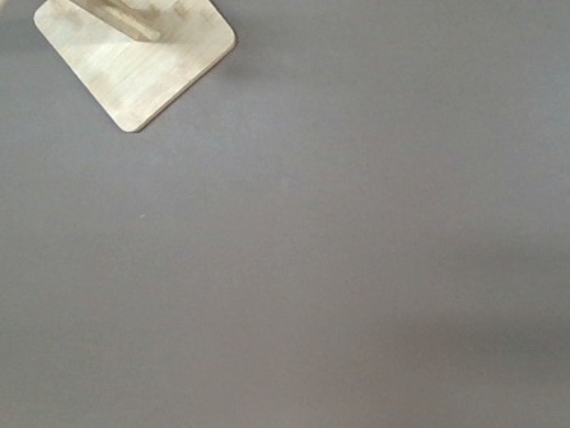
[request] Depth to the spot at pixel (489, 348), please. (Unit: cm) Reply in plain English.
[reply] Roughly 63.9 cm from the viewpoint.
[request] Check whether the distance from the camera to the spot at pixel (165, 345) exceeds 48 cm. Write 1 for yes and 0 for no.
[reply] 1
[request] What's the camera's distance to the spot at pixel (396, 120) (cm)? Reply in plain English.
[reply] Close to 63.6 cm.
